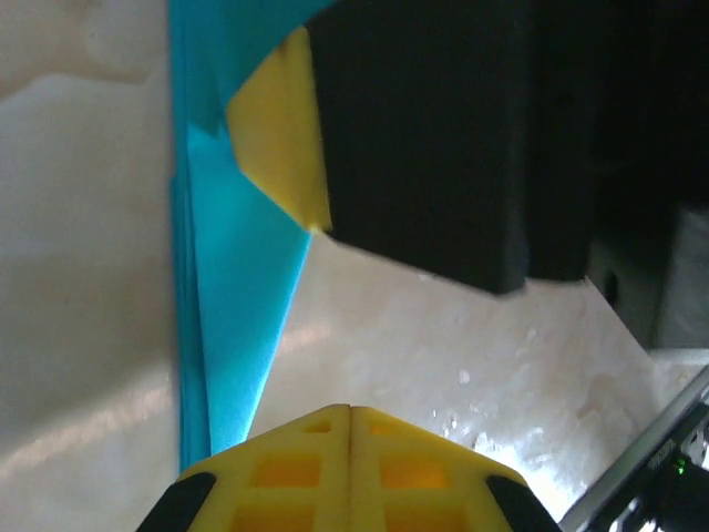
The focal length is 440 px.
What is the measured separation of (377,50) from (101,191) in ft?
0.22

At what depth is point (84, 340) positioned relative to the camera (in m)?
0.10

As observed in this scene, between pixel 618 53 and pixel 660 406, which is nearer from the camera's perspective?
pixel 618 53

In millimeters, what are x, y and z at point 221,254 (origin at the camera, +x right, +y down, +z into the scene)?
(-32, -4, 109)

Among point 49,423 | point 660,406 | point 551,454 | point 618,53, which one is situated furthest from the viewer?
point 660,406

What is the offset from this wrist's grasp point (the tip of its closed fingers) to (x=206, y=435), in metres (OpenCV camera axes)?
(-0.039, 0.011, 0.024)

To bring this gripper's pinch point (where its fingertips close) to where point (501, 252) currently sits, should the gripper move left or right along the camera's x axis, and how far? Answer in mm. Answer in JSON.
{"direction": "right", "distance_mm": 24}

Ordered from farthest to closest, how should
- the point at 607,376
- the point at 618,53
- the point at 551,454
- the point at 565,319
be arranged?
the point at 607,376 → the point at 551,454 → the point at 565,319 → the point at 618,53

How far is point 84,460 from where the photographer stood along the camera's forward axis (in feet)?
0.33

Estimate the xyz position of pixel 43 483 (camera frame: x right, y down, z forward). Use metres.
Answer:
(-0.069, 0.048, 0.098)

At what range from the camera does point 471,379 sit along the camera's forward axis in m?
0.19

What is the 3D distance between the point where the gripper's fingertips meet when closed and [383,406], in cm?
6.7

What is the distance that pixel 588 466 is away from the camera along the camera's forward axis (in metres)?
0.28

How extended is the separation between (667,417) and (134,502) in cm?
41.0

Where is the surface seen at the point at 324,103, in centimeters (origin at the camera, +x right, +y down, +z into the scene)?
(-0.4, -2.6, 6.9)

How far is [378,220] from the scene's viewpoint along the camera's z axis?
0.07m

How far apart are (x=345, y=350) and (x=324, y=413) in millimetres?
56

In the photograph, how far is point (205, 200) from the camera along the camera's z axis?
104mm

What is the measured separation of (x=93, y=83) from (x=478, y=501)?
0.335 ft

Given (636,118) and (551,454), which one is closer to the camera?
(636,118)

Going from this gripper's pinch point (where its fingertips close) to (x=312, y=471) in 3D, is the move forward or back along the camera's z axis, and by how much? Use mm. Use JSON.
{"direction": "back", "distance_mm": 22}

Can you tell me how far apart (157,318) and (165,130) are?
44mm

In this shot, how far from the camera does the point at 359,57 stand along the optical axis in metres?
0.07

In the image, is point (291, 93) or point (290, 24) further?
point (290, 24)

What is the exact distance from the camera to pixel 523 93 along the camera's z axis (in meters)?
0.06

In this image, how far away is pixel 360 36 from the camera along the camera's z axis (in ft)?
0.21
